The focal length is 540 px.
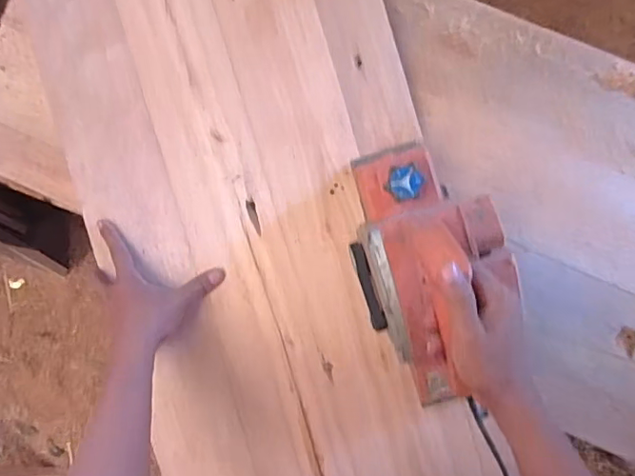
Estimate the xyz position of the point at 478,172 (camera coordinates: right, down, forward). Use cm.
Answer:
(18.2, -7.2, 65.5)

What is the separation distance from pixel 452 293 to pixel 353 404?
23.7 cm

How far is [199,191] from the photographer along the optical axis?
2.084ft

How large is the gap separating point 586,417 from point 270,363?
1.189 feet

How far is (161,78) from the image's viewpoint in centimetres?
64.3

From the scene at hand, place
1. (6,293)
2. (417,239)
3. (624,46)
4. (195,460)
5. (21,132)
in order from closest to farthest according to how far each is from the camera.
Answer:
(417,239)
(195,460)
(21,132)
(624,46)
(6,293)

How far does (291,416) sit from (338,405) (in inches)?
2.19

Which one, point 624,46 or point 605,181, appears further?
point 624,46

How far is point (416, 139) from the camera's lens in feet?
2.058

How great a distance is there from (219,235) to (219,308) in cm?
8.5

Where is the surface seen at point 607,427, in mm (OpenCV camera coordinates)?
(323, 216, 620)

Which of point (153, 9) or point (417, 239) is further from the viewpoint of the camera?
point (153, 9)

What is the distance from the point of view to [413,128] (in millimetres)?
629

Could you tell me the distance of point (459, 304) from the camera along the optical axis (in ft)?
1.431

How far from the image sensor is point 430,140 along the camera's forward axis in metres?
0.655

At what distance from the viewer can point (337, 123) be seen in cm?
63.2

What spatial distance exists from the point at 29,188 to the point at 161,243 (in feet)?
0.653

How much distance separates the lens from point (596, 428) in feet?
2.034

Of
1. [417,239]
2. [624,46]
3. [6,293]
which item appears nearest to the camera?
[417,239]

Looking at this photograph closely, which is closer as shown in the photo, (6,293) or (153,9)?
(153,9)

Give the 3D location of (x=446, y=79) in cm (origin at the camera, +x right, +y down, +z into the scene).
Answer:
(14.3, -17.7, 65.7)

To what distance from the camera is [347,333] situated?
615 millimetres

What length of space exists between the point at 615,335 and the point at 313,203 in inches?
14.76
